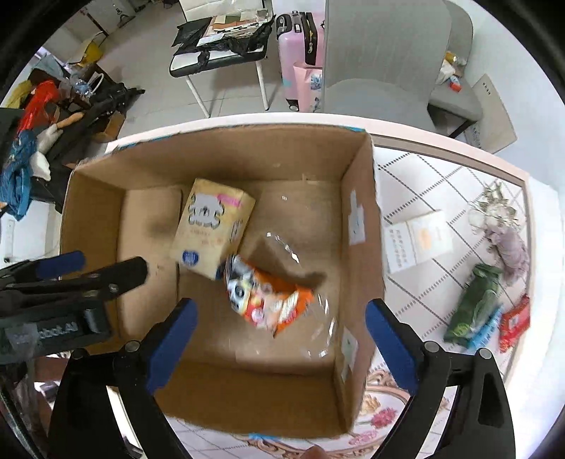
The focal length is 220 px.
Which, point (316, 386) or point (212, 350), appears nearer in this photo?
point (316, 386)

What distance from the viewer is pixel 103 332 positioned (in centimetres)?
6.4

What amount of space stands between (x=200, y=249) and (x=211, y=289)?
0.215 feet

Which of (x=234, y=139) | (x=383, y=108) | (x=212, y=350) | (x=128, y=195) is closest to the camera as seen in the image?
(x=234, y=139)

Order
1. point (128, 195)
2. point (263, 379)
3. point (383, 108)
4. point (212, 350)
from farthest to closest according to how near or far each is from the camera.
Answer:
1. point (383, 108)
2. point (128, 195)
3. point (212, 350)
4. point (263, 379)

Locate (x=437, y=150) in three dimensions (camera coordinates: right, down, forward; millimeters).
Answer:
(236, -134, 243)

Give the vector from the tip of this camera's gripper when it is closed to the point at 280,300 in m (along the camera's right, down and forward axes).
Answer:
(-0.001, 0.021, 0.069)

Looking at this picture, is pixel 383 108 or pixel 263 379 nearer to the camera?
pixel 263 379

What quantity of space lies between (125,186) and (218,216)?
0.181 metres

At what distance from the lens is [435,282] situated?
0.232 meters

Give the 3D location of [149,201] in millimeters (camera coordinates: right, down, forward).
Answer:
(-186, -54, 265)

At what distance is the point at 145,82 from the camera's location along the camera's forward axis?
1170 millimetres

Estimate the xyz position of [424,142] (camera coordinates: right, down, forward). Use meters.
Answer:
(0.211, -0.142, 0.245)

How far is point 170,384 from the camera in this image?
0.179m

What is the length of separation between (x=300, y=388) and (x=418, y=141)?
0.360 meters

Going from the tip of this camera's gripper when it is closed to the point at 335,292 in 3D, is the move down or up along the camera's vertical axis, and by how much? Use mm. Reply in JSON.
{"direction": "down", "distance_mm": 24}

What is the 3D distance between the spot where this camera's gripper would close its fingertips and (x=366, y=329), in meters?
0.072

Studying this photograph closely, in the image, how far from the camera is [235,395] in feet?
0.592

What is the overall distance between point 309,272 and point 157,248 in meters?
0.200

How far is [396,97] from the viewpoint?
54.4 centimetres

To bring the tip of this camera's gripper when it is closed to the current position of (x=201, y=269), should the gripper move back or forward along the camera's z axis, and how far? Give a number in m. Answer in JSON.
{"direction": "forward", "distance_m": 0.080}

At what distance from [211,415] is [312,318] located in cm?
15.4

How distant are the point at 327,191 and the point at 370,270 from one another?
12.5 cm

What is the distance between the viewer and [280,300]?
0.199m

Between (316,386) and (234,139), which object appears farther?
(316,386)

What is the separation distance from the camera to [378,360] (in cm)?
23.3

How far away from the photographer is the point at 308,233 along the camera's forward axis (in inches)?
9.64
